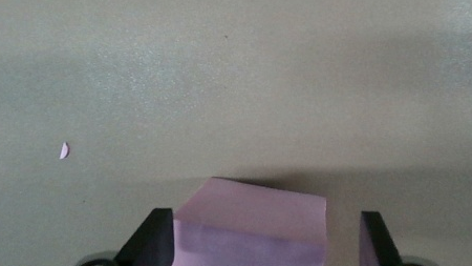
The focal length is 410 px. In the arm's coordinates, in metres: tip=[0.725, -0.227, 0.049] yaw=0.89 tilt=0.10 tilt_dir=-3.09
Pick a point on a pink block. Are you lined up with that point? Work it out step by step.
Pink block: at (248, 260)
Going straight down, the gripper lands at: (266, 238)
Offset right in the image ~ -0.006 m
Offset up in the image ~ -0.005 m
Image right, in the arm's axes = (cos(yaw), sin(yaw)) = (cos(0.89), sin(0.89)) = (0.629, 0.777)
Image up, in the arm's axes = (-sin(yaw), cos(yaw)) = (-0.777, 0.629)
Move = offset right * image right + offset up * image up = -0.006 * (0.629, 0.777) + (-0.005) * (-0.777, 0.629) = (0.000, -0.008) m
New position = tip + move = (0.725, -0.227) + (0.000, -0.008) = (0.725, -0.235) m
Length of the move = sqrt(0.000**2 + (-0.008)**2) = 0.008 m
Lined up (within 0.02 m)? 0.008 < 0.02, so yes
